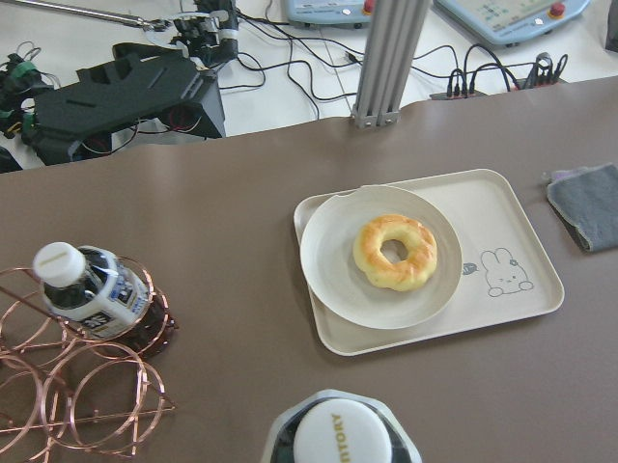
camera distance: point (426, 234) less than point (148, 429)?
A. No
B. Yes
A. No
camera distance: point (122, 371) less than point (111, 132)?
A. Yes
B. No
A. Yes
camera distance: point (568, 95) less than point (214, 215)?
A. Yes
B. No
B. No
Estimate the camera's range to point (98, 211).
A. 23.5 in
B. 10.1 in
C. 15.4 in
A. 23.5 in
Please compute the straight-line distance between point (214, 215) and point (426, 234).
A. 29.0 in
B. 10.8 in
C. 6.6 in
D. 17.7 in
B. 10.8 in
